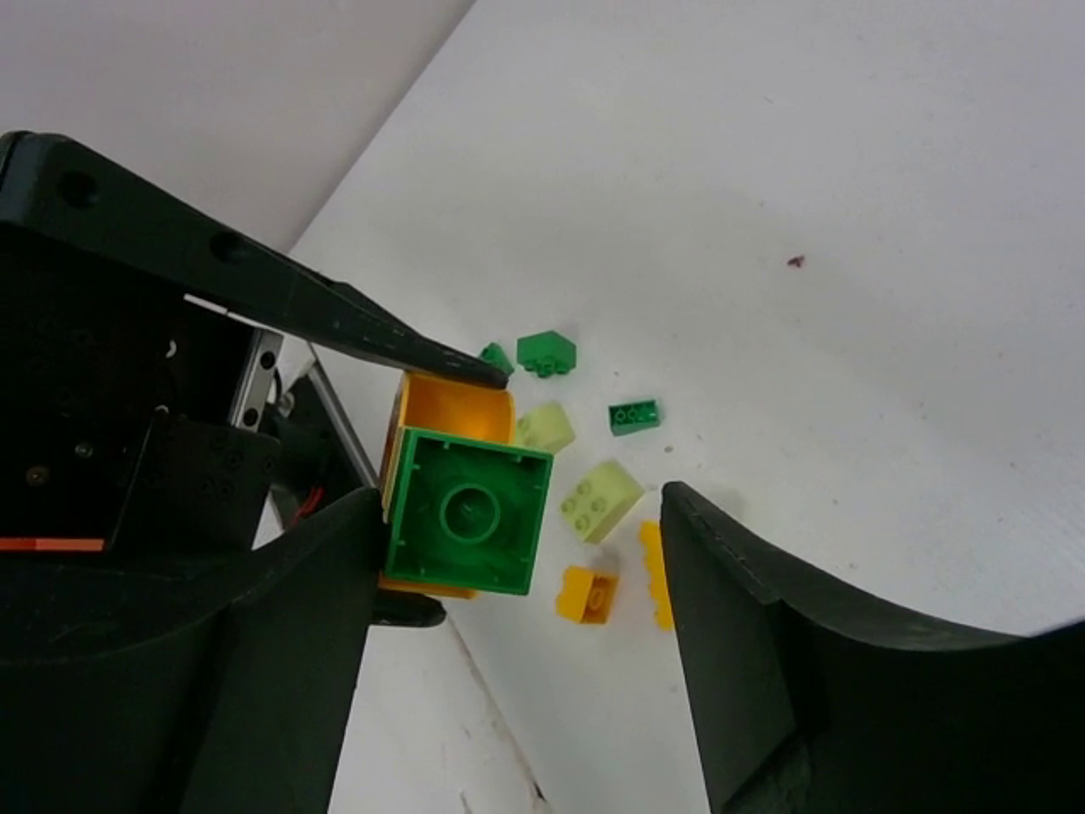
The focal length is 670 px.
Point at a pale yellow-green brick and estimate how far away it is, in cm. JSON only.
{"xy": [607, 490], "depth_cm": 42.9}
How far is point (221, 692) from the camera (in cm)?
7.4
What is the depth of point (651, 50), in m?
0.535
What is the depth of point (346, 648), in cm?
12.0
